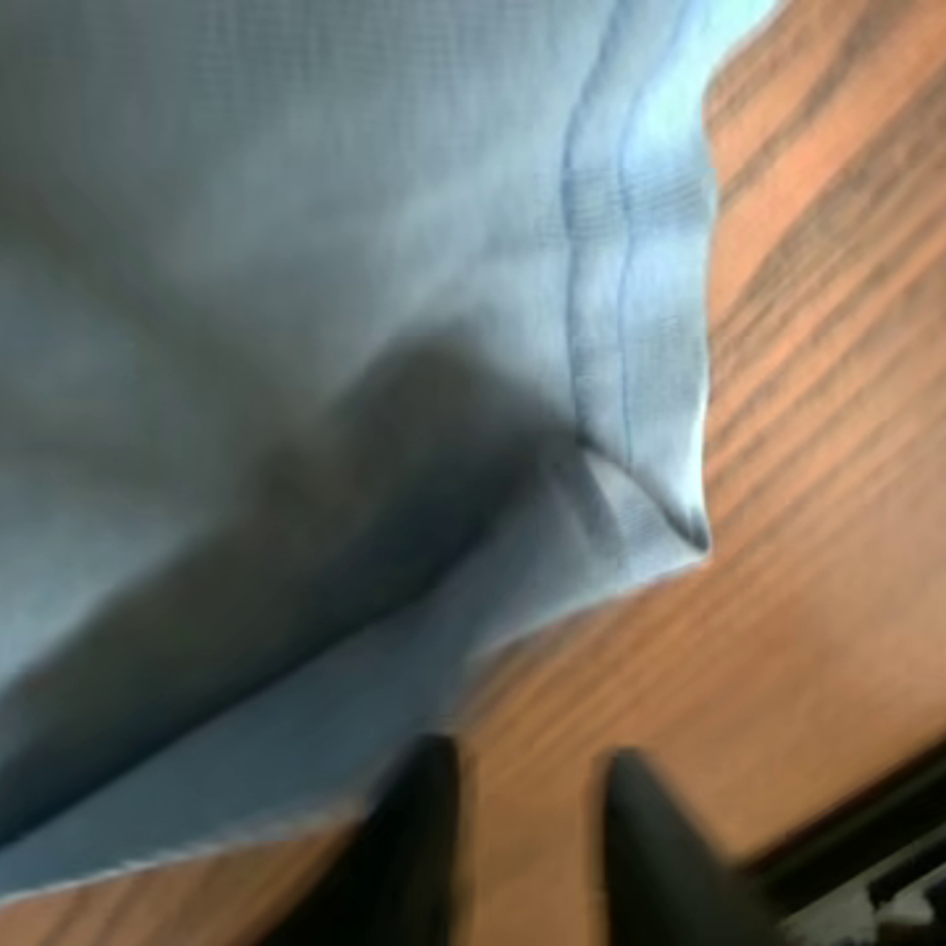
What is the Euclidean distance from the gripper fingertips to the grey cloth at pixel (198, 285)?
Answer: Roughly 62 mm
